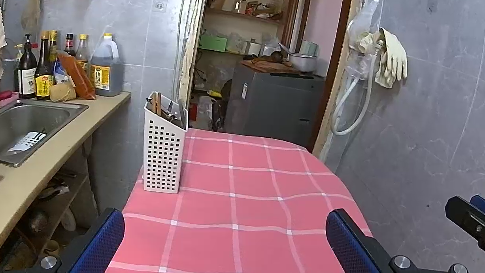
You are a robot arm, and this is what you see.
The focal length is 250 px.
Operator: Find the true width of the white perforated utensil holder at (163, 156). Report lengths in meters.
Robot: approximately 0.071 meters
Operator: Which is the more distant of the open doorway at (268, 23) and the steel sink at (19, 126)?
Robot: the open doorway
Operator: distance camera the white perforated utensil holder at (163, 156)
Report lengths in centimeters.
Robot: approximately 43.1 centimeters
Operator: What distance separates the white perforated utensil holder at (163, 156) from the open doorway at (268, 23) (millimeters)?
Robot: approximately 2123 millimeters
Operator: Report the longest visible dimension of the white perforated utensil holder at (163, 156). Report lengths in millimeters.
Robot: approximately 194 millimeters
